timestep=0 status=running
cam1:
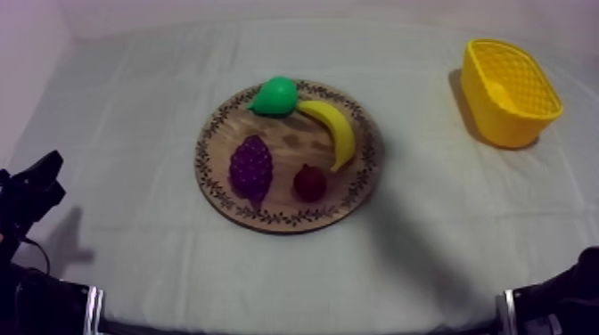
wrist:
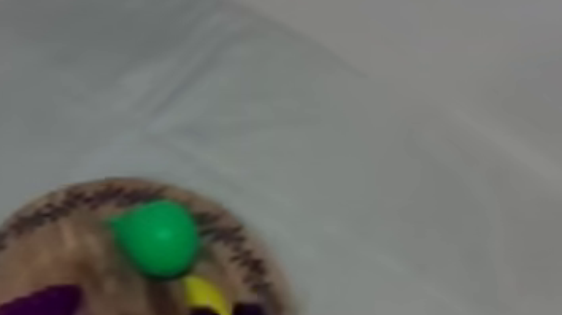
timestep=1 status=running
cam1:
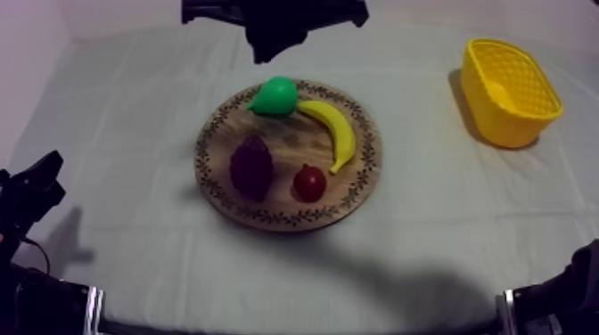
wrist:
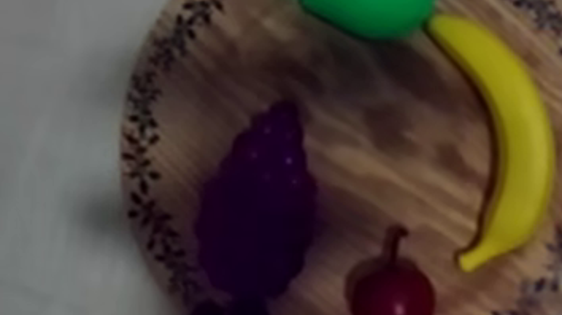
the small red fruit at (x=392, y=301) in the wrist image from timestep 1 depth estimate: 31.2 centimeters
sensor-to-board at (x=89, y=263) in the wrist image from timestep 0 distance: 52.0 centimeters
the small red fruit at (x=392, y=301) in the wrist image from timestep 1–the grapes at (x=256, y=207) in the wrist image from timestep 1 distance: 8.7 centimeters
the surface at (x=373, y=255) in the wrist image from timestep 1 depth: 34.9 centimeters
